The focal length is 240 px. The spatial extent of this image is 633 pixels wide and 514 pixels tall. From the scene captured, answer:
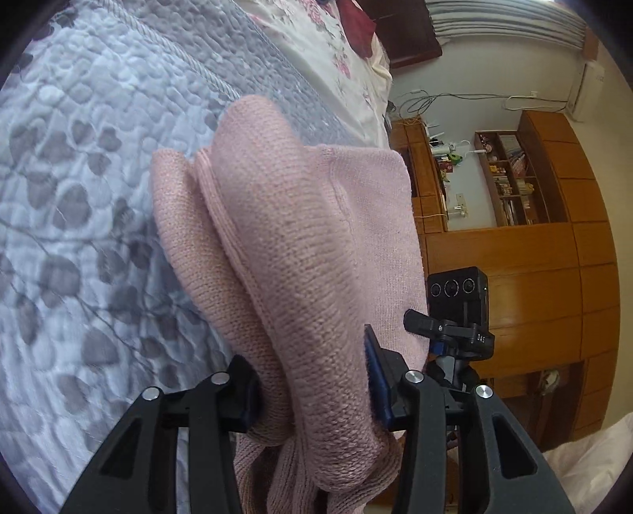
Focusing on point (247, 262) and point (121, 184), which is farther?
point (121, 184)

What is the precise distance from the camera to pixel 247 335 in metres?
0.079

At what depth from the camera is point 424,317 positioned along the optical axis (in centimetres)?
17.0

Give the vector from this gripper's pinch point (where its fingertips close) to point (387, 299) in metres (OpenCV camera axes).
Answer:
(0.049, -0.014, 0.028)

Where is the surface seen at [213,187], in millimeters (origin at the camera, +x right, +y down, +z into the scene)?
(-37, -29, 78)

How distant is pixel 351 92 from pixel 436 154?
1769 mm

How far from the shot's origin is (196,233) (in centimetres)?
8.2

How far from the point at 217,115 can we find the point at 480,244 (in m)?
1.948

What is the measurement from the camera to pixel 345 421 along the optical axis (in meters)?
0.066

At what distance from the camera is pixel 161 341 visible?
0.119 metres

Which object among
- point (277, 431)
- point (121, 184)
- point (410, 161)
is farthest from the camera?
point (410, 161)

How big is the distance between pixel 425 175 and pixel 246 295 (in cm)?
218.4

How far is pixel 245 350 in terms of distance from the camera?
79mm

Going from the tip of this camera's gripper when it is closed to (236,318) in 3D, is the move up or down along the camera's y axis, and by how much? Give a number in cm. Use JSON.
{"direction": "up", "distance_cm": 1.8}

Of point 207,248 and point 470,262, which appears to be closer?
point 207,248

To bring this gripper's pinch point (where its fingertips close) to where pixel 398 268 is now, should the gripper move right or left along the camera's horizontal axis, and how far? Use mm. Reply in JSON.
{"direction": "right", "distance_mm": 62}

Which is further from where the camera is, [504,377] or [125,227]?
[504,377]

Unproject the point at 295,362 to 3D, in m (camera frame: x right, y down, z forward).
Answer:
(-0.006, 0.028, 0.069)

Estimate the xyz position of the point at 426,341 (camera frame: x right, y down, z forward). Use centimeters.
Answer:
(9.7, 6.3, 19.2)

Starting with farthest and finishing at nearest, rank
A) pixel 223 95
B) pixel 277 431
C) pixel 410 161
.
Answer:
pixel 410 161
pixel 223 95
pixel 277 431

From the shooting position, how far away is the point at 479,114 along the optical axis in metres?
1.685

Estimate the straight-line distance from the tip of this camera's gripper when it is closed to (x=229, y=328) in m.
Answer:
0.061

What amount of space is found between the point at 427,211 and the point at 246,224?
202.5 centimetres

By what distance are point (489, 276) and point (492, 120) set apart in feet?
5.745

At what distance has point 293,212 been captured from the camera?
0.070 m

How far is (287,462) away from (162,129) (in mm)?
219

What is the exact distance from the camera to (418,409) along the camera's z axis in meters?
0.059
